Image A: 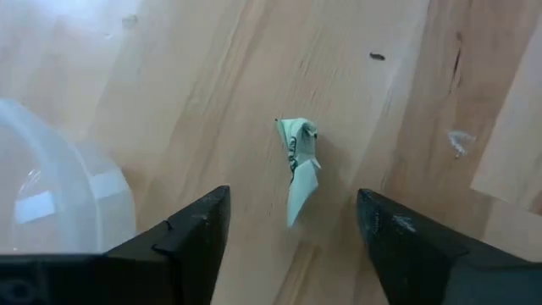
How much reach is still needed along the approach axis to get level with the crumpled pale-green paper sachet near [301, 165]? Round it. ~1 centimetre
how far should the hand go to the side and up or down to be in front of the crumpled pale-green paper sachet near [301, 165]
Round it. 0 centimetres to the right, 1 centimetre up
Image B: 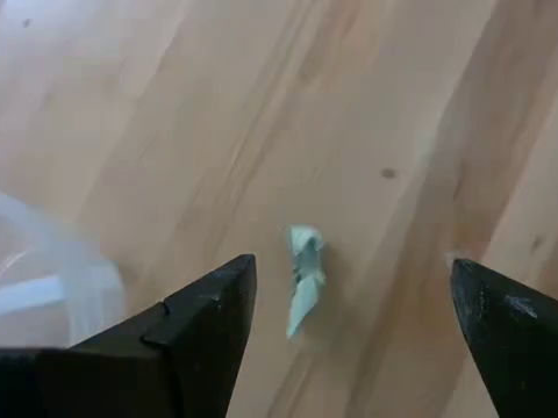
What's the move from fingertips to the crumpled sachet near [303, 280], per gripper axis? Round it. 2 centimetres to the left, 3 centimetres down, 5 centimetres forward
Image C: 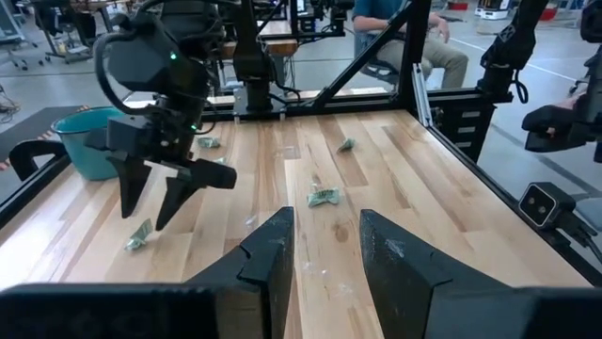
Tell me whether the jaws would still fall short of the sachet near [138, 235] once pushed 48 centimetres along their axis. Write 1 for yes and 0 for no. 0
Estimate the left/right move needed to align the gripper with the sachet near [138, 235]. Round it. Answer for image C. 22 centimetres to the left
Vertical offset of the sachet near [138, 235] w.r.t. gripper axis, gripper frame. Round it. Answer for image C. 15 centimetres down
